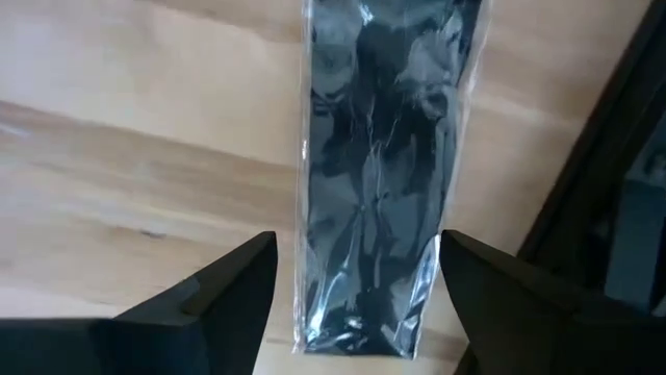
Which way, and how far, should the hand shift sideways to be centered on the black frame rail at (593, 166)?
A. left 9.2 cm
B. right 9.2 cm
B.
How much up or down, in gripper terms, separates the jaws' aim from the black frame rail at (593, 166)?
up 1.8 cm
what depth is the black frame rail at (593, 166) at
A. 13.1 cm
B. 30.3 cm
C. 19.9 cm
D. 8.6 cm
A.
